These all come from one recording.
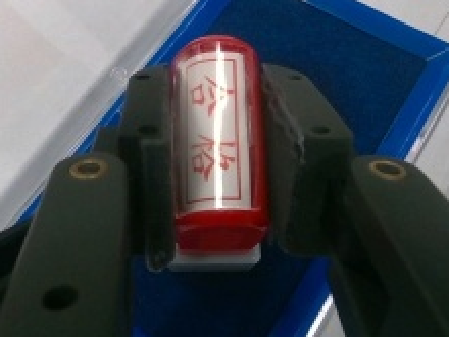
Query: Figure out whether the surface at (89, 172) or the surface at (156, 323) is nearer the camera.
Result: surface at (89, 172)
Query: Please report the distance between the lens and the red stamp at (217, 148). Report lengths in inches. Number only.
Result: 4.0
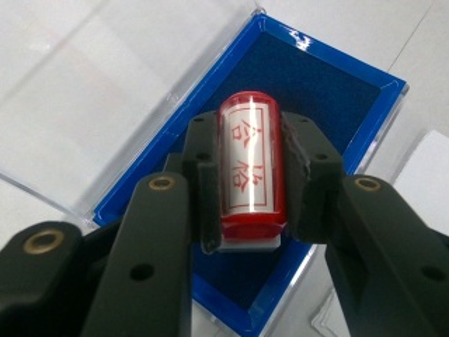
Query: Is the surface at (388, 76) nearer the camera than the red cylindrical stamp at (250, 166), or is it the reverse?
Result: red cylindrical stamp at (250, 166)
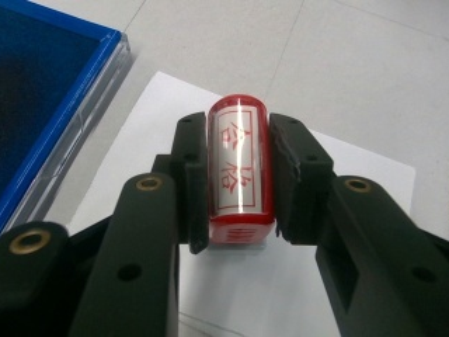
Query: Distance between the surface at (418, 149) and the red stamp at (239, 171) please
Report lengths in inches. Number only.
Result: 4.8
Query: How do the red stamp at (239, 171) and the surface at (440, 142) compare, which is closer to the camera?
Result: red stamp at (239, 171)
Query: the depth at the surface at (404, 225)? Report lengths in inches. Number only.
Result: 2.6
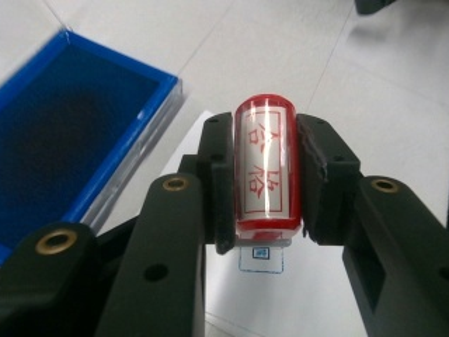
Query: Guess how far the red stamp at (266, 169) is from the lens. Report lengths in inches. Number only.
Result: 4.0
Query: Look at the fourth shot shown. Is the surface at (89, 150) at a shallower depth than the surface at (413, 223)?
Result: no
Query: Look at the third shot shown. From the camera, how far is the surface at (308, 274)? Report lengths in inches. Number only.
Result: 5.4
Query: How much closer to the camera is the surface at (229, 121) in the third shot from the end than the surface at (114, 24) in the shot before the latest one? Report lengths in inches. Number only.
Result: 2.7
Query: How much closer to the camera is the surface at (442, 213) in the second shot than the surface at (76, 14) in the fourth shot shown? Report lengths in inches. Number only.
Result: 3.8
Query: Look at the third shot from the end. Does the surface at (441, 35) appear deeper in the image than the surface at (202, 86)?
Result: yes
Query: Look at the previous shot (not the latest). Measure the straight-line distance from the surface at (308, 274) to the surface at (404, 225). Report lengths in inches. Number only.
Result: 3.1
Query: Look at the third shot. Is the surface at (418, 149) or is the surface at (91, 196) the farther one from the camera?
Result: surface at (418, 149)
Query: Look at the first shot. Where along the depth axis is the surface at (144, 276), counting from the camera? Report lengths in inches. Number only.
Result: 4.8
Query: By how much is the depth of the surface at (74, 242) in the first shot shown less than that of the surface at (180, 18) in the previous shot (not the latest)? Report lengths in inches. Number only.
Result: 4.8
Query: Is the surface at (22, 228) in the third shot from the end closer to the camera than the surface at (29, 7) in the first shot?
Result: yes
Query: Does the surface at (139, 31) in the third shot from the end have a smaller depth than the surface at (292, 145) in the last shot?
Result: no
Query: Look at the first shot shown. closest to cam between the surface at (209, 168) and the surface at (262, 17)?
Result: surface at (209, 168)
